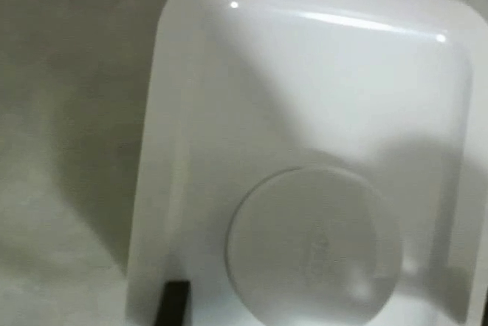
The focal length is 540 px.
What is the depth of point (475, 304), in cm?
34.9
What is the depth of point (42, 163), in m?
0.308
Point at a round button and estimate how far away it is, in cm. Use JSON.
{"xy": [314, 237], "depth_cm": 17.0}
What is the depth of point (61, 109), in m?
0.306
